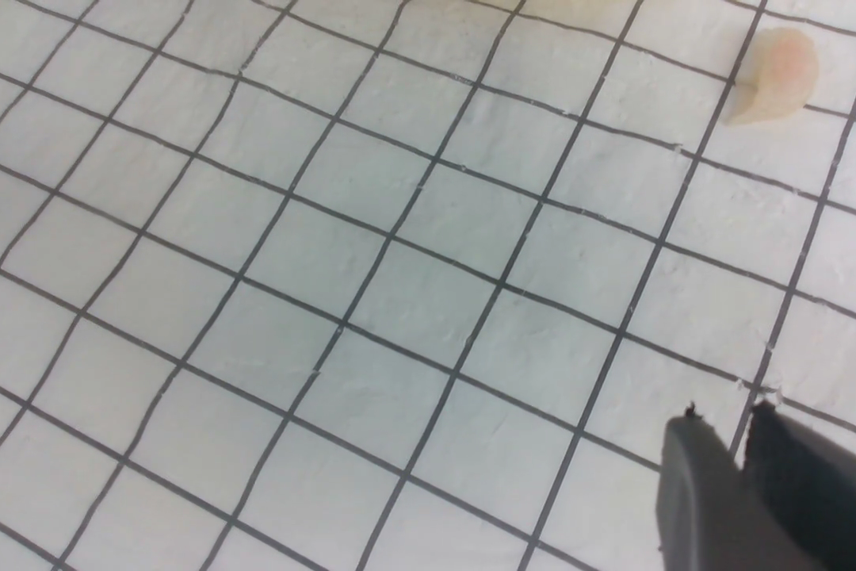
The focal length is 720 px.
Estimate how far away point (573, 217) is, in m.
0.286
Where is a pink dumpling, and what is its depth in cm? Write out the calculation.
Location: (780, 72)
Edge pixels: (739, 70), (812, 92)
Size in the image = sqrt((812 - 739)^2 + (92 - 70)^2) = 76 px
Physical size: about 3.0 cm
Distance from the camera = focal length * physical size / size in the image = 720 * 3.0 / 76 = 28.4 cm
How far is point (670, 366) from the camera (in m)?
0.259
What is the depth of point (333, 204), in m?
0.298
